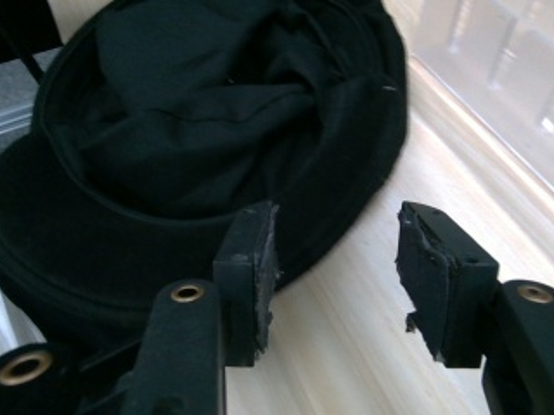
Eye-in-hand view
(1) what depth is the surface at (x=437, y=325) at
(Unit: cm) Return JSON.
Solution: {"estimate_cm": 7.5}
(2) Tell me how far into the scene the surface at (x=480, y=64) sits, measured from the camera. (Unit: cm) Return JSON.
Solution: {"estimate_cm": 22.0}
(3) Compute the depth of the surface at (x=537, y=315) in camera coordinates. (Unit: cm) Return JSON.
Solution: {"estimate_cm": 5.8}
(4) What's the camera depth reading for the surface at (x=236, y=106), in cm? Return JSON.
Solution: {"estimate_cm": 21.0}
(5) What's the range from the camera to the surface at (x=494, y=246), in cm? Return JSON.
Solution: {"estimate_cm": 19.3}
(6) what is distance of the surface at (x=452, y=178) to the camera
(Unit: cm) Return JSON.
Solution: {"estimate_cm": 21.7}
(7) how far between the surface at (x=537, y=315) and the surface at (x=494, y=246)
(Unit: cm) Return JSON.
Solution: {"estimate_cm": 15.3}
